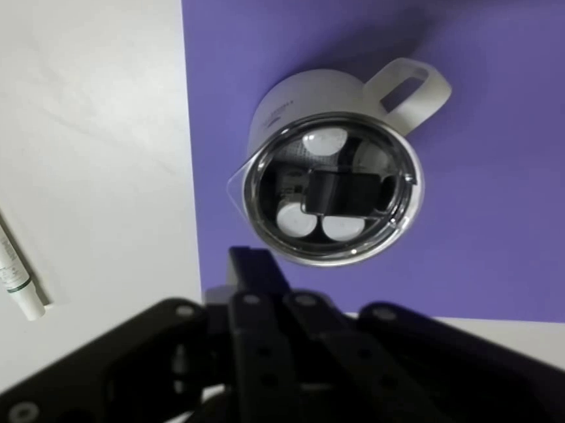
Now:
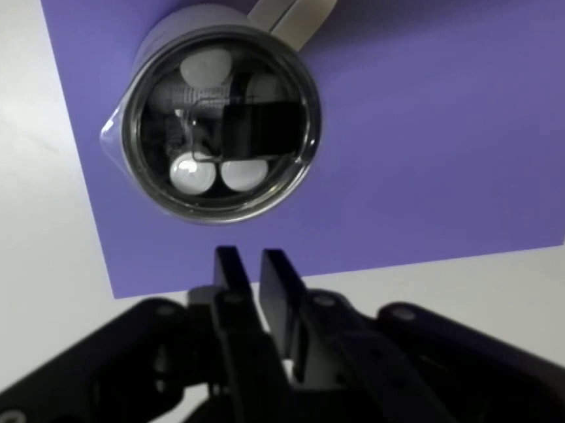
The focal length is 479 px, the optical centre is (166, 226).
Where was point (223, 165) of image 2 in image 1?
[325, 218]
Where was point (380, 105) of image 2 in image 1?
[480, 170]
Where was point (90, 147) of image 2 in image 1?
[204, 175]
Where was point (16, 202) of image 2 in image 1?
[133, 211]
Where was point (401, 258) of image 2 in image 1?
[480, 312]
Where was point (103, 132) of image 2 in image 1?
[229, 181]
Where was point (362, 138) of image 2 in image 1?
[458, 197]
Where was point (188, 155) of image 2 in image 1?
[296, 205]
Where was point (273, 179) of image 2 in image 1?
[368, 235]
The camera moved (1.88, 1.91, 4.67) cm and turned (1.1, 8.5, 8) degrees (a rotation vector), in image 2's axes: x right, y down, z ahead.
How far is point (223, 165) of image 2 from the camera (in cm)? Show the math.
Same point in image 1: (325, 218)
Lens distortion: small
Corrected for the turn = (325, 218) rotated by (-1.1, -8.5, -8) degrees = (248, 211)
Parallax in y = 211 - 165 = 46 px
Pixels from centre = 211 - 226 = -15 px
Depth = (focal length · move down - pixels from centre · move ahead) / parallax = (479 · 1.91 - (-15) · 4.67) / 46 = (914.89 - (-70.05)) / 46 = 984.94 / 46 = 21.4 cm
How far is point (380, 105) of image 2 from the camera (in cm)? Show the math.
Same point in image 1: (480, 170)
Lens distortion: small
Corrected for the turn = (480, 170) rotated by (-1.1, -8.5, -8) degrees = (377, 148)
Parallax in y = 148 - 105 = 43 px
Pixels from centre = 148 - 226 = -78 px
Depth = (focal length · move down - pixels from centre · move ahead) / parallax = (479 · 1.91 - (-78) · 4.67) / 43 = (914.89 - (-364.26)) / 43 = 1279.15 / 43 = 29.7 cm
